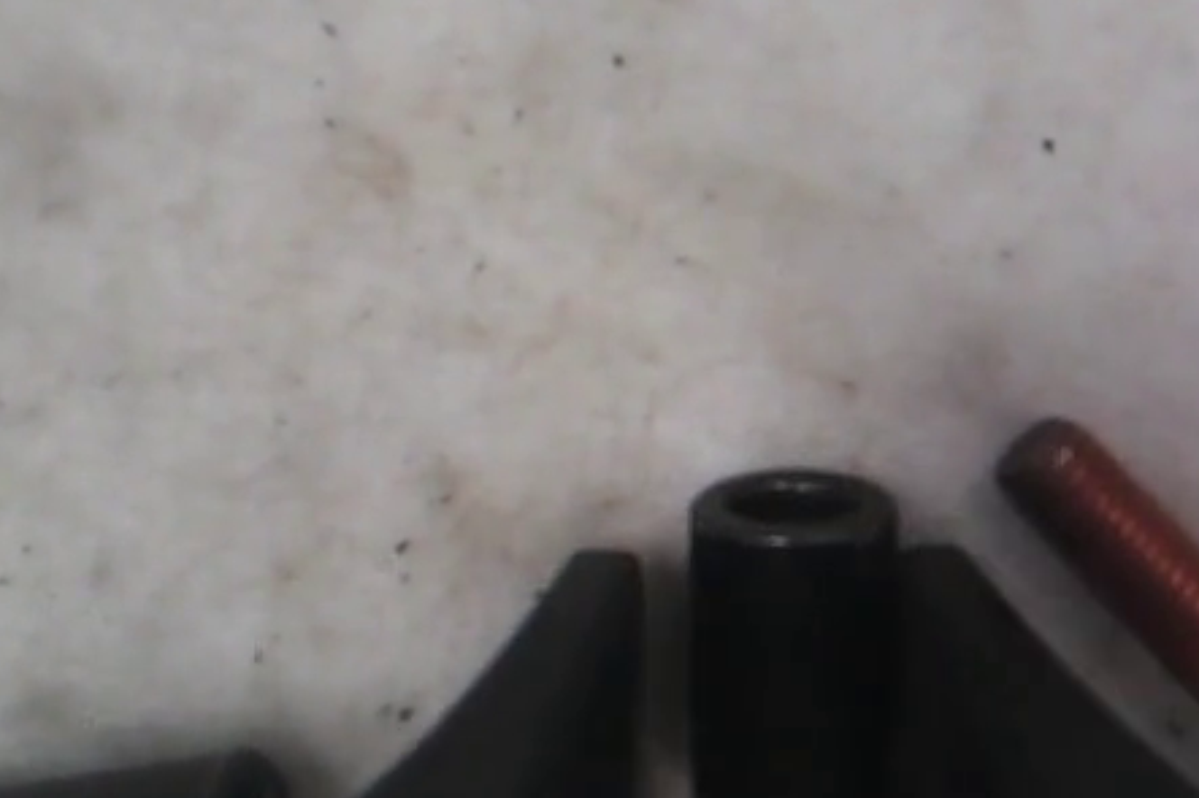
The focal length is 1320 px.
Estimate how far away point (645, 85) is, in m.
0.12
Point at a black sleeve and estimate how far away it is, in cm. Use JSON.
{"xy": [794, 693], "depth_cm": 10.6}
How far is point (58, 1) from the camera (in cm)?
11.4
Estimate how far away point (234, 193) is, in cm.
11.7
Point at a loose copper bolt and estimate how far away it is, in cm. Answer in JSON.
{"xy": [1175, 596], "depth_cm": 11.3}
